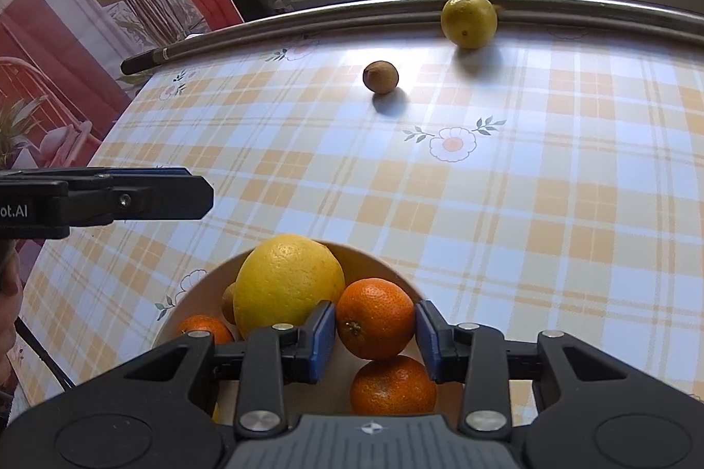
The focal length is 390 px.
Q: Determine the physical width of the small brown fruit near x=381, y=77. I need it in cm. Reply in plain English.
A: The small brown fruit near x=381, y=77 measures 2.7 centimetres across.
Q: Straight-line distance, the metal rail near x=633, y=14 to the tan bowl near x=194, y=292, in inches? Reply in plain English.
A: distance from the metal rail near x=633, y=14 to the tan bowl near x=194, y=292 is roughly 15.4 inches
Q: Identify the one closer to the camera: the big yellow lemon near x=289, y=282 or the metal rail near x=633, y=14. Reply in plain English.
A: Comparing the big yellow lemon near x=289, y=282 and the metal rail near x=633, y=14, the smaller distance from the camera belongs to the big yellow lemon.
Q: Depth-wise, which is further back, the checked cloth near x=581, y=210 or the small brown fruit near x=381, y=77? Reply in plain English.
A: When the checked cloth near x=581, y=210 and the small brown fruit near x=381, y=77 are compared by camera distance, the farther is the small brown fruit.
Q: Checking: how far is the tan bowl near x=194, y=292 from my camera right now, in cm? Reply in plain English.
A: Relative to the camera, the tan bowl near x=194, y=292 sits at a depth of 21.9 centimetres.
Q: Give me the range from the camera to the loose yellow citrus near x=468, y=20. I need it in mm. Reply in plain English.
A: The distance from the camera to the loose yellow citrus near x=468, y=20 is 265 millimetres.
